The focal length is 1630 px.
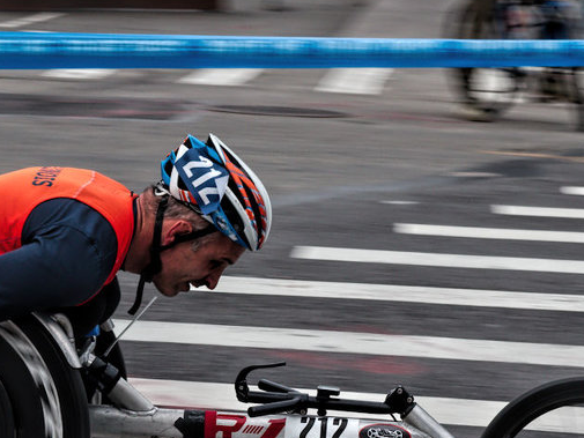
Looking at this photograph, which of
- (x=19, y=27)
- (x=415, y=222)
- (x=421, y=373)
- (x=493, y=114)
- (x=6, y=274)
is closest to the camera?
(x=6, y=274)

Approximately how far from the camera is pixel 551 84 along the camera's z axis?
14517 mm

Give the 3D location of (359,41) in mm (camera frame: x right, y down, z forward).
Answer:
(413, -1104, 10198)

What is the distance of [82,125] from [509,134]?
347 cm

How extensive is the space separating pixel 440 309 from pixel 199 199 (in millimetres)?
3843

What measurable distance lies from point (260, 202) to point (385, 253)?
4758mm

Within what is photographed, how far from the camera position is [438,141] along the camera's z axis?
42.3ft

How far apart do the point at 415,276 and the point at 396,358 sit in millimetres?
1538

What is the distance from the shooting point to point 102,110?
13555mm

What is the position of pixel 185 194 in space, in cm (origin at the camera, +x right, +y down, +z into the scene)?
(-28, -6, 426)

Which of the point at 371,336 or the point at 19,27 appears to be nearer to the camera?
the point at 371,336

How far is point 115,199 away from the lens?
424 cm

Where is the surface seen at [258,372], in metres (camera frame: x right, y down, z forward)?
(-0.14, 0.63, 6.66)

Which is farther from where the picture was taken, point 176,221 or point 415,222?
point 415,222

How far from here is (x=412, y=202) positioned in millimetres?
10441

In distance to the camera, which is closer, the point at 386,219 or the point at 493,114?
the point at 386,219

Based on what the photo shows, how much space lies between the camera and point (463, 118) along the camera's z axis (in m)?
14.1

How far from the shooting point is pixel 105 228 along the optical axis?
4.16 m

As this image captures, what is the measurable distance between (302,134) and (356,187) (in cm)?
217

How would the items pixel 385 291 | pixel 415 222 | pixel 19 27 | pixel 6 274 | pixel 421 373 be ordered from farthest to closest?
1. pixel 19 27
2. pixel 415 222
3. pixel 385 291
4. pixel 421 373
5. pixel 6 274

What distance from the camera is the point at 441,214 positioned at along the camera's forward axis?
399 inches

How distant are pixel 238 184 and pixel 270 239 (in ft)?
16.3

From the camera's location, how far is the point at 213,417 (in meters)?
4.48
